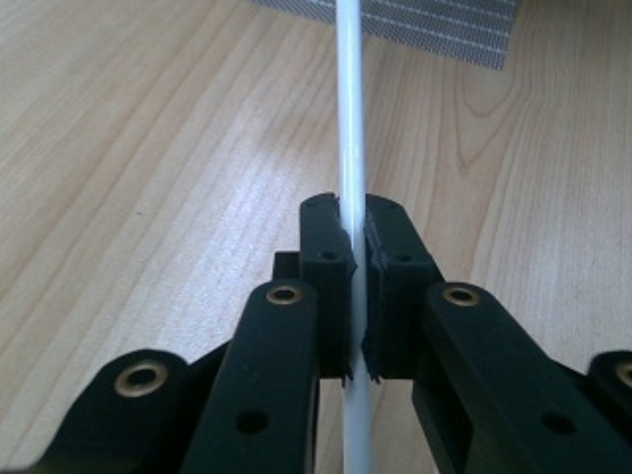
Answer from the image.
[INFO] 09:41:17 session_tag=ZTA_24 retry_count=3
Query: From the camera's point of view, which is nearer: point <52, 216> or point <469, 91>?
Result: point <52, 216>
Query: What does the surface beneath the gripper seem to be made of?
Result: Light wood, or a wood-effect finish
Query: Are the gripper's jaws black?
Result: Yes, they are black.
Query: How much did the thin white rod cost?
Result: The photo doesn't show a price, so I can't tell what it cost.
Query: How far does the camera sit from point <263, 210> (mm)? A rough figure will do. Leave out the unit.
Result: 155
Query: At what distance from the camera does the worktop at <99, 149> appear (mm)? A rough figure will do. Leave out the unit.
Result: 164
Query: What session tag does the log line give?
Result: ZTA_24
